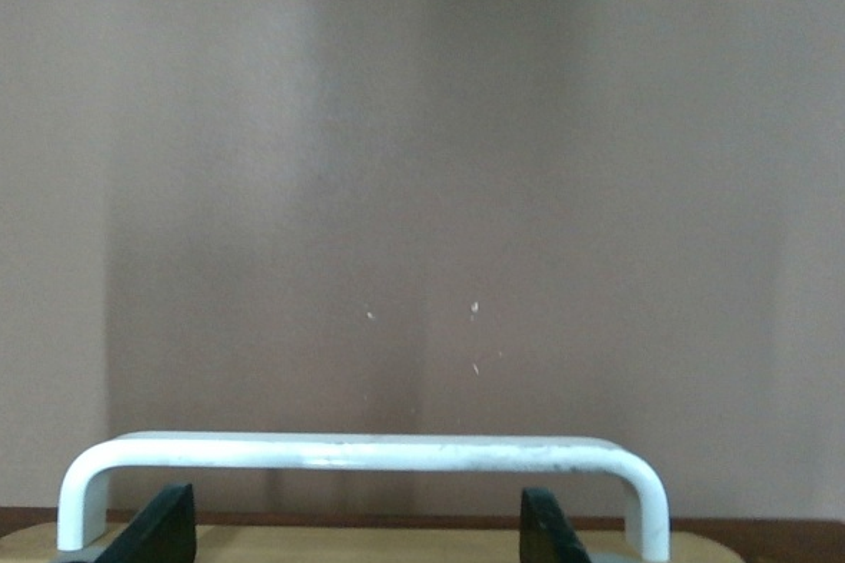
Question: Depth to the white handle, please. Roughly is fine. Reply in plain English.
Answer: It's roughly 0.16 m from the lens.

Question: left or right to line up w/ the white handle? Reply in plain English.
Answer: Left!

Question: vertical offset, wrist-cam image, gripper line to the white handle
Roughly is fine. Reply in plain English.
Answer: Shift 0.02 m up to line up.

